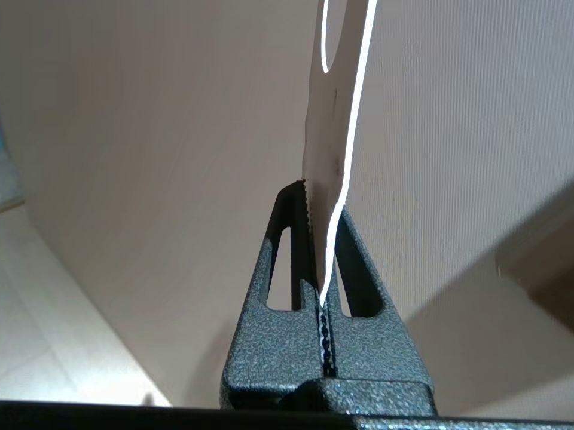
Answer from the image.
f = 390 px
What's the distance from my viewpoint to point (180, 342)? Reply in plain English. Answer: From the lens, point (180, 342) is about 24.7 inches away.
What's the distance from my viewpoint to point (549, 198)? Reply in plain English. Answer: From the lens, point (549, 198) is about 7.5 inches away.
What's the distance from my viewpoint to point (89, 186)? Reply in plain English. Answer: From the lens, point (89, 186) is about 23.8 inches away.
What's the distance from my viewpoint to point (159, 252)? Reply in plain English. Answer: From the lens, point (159, 252) is about 20.8 inches away.
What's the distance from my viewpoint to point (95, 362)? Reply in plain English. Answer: From the lens, point (95, 362) is about 33.6 inches away.
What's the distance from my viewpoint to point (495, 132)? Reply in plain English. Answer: From the lens, point (495, 132) is about 7.6 inches away.
